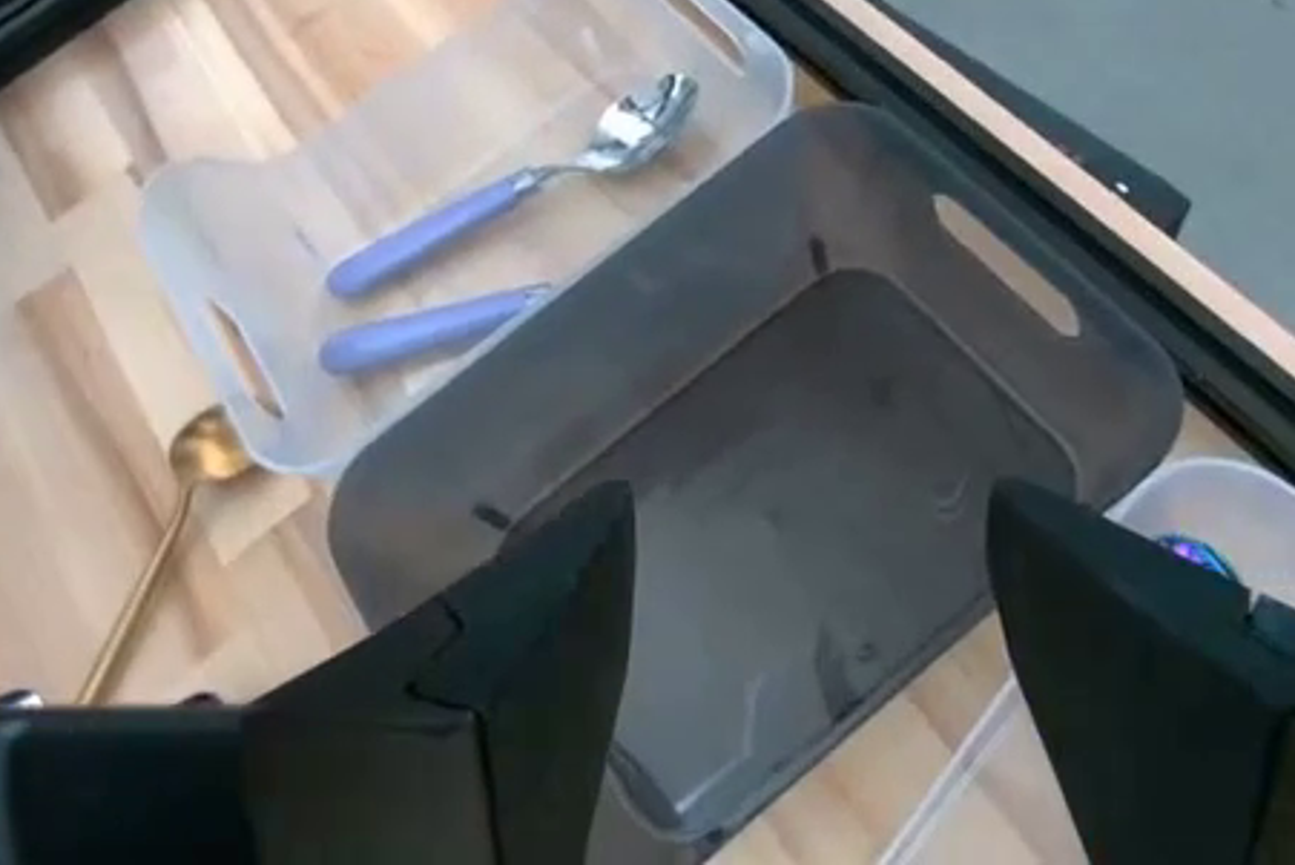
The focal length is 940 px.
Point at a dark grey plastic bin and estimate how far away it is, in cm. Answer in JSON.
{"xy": [796, 366], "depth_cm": 32.8}
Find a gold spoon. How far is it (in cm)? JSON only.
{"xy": [211, 461], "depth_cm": 35.5}
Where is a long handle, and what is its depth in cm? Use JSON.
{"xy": [371, 346], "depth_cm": 35.3}
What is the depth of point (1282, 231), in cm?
118.0
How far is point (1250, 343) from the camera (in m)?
0.28
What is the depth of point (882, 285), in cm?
33.1
